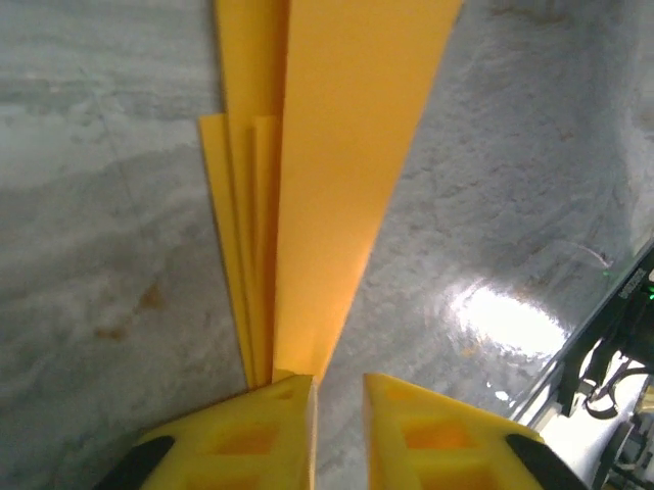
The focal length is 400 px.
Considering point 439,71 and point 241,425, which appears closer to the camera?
point 241,425

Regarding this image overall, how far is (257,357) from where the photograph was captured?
83 millimetres

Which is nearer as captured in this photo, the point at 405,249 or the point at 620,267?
the point at 405,249

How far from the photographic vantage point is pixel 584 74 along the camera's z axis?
0.142m

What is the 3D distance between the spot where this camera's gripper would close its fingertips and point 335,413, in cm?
2.1

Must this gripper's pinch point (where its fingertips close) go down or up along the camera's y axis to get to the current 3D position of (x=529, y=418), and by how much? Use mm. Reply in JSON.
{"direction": "down", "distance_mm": 78}

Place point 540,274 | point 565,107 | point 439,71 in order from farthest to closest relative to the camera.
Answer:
point 540,274 > point 565,107 > point 439,71

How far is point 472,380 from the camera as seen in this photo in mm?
169

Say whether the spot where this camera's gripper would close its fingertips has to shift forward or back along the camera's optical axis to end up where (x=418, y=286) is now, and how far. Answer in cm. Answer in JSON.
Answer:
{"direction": "forward", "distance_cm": 2.4}

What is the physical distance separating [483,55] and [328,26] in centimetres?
5.2

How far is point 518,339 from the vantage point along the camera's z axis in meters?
0.190

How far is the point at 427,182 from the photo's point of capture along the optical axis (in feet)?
0.338

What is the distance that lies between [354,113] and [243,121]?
0.024m

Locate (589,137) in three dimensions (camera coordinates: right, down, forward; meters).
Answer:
(0.107, -0.045, 0.164)

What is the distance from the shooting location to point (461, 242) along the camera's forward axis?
0.124m

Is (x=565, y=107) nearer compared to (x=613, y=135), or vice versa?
(x=565, y=107)

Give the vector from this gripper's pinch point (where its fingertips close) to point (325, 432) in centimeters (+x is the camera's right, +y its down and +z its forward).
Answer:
(-0.3, 1.7, 1.7)

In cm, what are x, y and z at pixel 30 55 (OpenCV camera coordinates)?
(-3.5, -2.2, 4.6)

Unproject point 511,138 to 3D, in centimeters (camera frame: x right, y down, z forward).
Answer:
(5.5, -3.3, 12.3)

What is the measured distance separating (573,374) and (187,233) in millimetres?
297

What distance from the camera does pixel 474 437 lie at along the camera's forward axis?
2.48 inches

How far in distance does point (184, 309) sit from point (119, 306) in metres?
0.011

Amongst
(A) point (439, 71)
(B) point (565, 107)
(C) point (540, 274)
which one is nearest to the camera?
(A) point (439, 71)

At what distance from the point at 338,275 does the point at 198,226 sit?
0.116ft

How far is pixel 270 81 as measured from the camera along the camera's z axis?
0.215ft

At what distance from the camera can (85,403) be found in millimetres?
64

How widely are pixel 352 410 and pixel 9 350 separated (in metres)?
0.086
